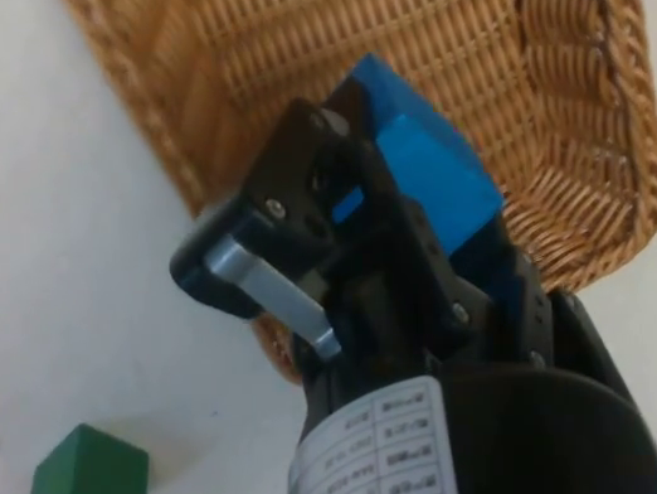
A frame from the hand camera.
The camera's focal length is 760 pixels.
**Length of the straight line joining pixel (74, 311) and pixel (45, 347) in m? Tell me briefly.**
0.029m

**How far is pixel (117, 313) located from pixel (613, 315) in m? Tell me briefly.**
Estimated: 0.291m.

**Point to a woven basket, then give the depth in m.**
(288, 25), 0.321m

